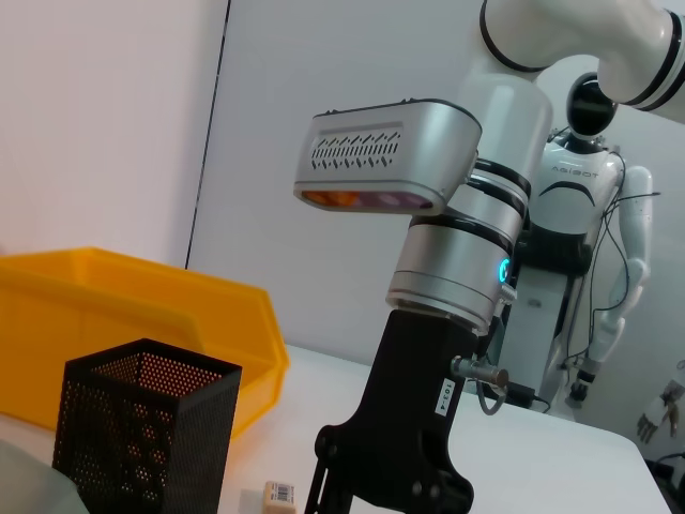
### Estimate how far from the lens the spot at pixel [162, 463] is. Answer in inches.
about 13.3 in

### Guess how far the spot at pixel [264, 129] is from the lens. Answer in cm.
about 86.6 cm

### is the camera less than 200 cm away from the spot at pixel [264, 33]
yes

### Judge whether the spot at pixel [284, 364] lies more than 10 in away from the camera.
yes

